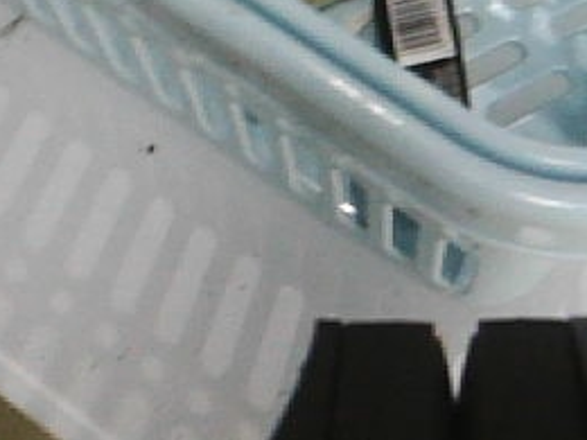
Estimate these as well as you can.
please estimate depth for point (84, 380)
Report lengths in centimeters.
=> Roughly 39.0 centimeters
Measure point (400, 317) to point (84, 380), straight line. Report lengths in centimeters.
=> Roughly 10.9 centimeters
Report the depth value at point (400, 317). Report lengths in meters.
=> Roughly 0.405 meters
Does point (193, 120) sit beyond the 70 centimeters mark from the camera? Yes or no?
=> No
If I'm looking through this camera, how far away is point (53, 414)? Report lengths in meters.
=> Roughly 0.387 meters
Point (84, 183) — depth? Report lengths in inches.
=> Roughly 16.3 inches
